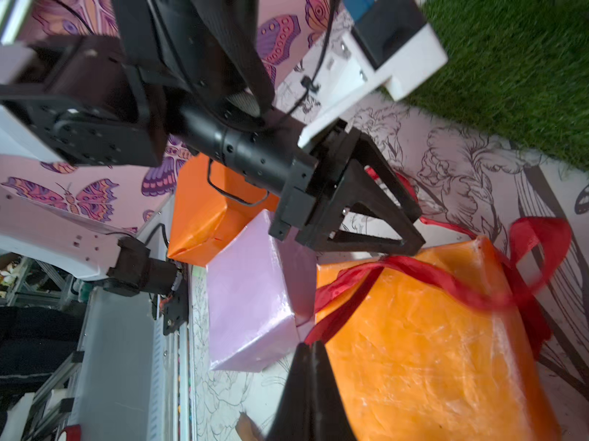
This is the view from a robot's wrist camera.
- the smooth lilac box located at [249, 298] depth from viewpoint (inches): 11
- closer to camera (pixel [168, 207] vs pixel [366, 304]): pixel [366, 304]
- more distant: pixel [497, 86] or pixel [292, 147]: pixel [497, 86]
